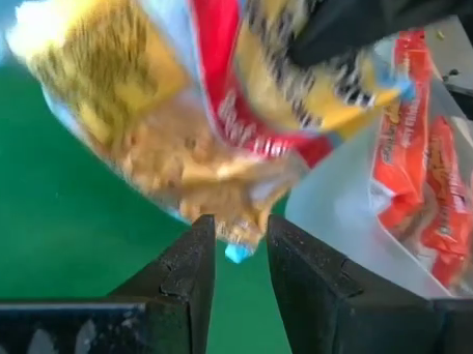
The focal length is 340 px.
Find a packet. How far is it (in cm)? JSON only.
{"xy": [398, 161], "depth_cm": 18.1}
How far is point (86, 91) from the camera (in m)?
0.112
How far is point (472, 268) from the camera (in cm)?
20.9
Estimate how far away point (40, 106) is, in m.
0.148
